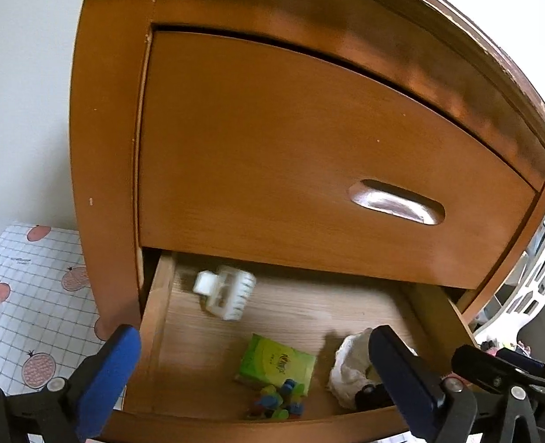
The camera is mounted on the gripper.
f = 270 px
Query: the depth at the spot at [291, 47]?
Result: Approximately 13.0 cm.
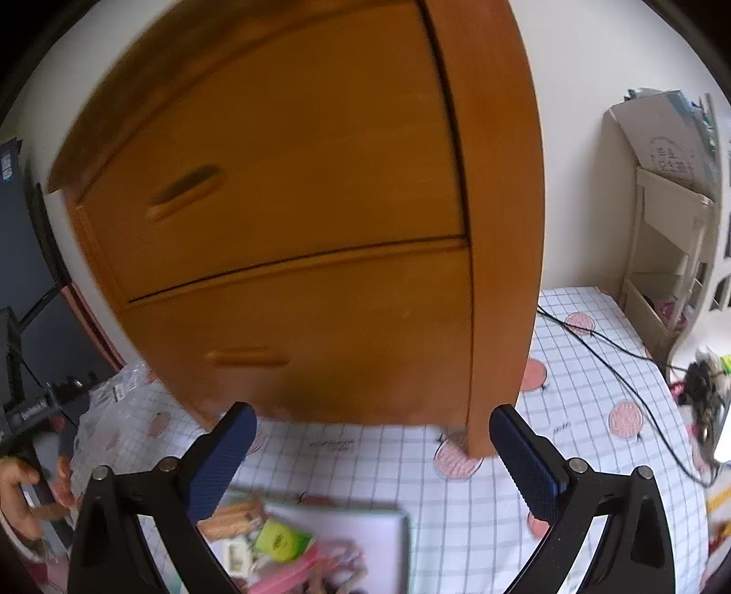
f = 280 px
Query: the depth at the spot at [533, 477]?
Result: Approximately 7.0 cm.
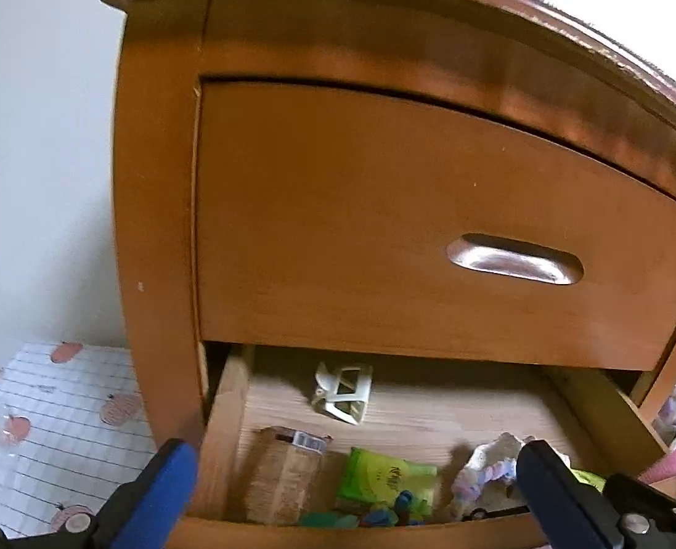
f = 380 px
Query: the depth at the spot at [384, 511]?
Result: Approximately 20.1 cm.
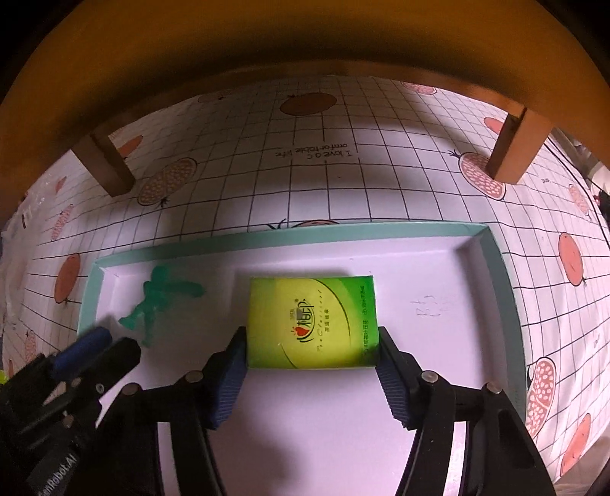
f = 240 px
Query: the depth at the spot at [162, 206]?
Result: Approximately 18.4 cm.
